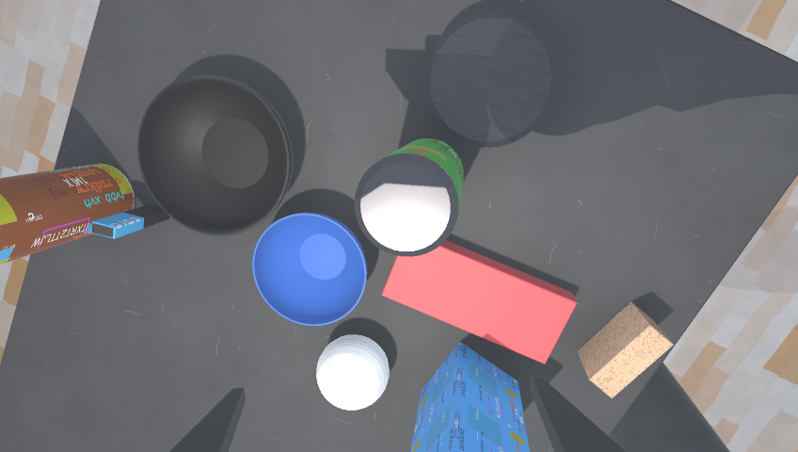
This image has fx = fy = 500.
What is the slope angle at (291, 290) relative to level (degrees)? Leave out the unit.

52

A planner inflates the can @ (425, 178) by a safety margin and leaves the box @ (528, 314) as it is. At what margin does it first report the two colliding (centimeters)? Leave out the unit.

1.6

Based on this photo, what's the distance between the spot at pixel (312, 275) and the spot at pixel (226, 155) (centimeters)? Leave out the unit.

11.6

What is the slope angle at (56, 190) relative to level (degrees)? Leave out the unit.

90

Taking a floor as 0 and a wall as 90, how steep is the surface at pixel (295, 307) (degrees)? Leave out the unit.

67

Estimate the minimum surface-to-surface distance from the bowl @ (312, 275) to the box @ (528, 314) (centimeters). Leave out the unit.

1.5

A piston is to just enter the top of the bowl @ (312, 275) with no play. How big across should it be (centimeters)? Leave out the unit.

8.4

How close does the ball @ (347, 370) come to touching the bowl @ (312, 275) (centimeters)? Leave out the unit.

1.9

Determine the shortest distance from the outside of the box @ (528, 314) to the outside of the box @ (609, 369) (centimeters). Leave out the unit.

2.5

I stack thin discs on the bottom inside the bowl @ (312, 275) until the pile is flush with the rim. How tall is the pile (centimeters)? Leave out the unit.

3.6

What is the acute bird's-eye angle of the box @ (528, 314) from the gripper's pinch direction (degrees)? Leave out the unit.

22

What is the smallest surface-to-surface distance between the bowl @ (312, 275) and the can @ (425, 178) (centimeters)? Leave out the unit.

3.8

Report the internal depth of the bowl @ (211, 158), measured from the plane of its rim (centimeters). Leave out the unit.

3.6

